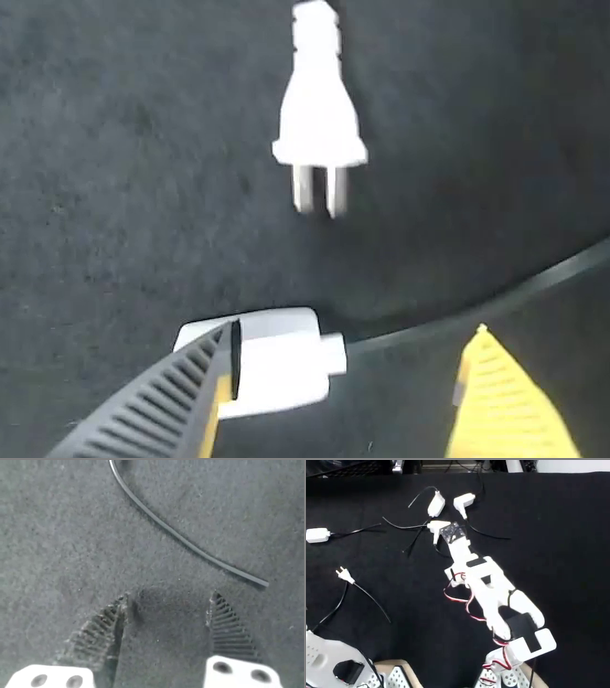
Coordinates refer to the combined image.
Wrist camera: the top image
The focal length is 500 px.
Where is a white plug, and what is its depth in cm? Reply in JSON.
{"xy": [319, 116], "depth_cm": 13.0}
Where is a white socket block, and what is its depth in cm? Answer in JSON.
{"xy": [269, 359], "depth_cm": 16.4}
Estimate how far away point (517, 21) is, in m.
0.129
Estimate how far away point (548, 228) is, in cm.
15.7
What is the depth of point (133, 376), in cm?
18.8
